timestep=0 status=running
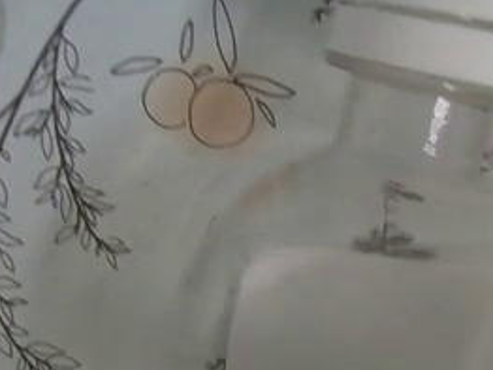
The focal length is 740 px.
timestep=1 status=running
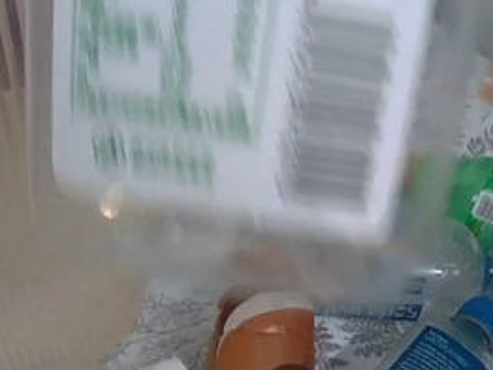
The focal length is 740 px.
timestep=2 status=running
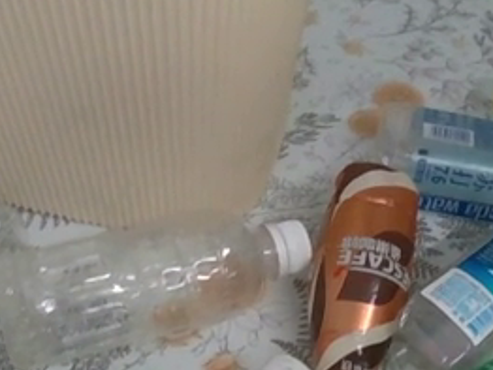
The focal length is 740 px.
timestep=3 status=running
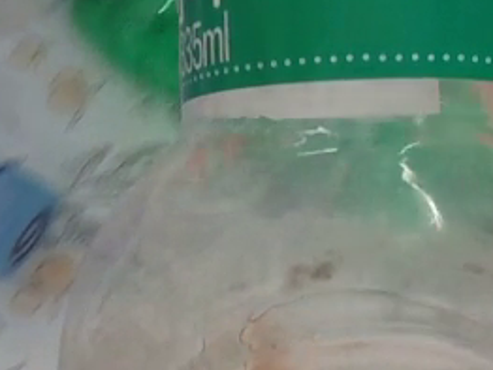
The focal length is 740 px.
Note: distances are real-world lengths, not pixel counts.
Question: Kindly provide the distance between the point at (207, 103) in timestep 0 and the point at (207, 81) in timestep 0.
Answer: 3 mm.

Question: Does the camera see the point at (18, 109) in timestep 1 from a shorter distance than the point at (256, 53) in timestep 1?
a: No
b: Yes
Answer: a: No

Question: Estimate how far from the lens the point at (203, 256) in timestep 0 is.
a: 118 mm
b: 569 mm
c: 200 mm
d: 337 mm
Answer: a: 118 mm

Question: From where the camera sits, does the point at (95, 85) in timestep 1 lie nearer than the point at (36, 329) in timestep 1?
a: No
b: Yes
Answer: b: Yes

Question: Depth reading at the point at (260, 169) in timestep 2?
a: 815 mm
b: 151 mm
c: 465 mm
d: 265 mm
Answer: c: 465 mm

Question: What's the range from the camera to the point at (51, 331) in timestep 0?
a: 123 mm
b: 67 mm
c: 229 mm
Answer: a: 123 mm

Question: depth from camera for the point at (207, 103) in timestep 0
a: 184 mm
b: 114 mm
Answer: b: 114 mm

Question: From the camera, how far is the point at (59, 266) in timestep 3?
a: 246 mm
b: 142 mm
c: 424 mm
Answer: a: 246 mm

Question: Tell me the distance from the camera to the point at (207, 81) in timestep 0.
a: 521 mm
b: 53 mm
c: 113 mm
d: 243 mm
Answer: c: 113 mm

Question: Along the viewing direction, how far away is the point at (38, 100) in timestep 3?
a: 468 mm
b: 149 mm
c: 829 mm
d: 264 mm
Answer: d: 264 mm

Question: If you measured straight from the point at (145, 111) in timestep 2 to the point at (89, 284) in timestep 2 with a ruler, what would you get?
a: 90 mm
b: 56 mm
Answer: a: 90 mm

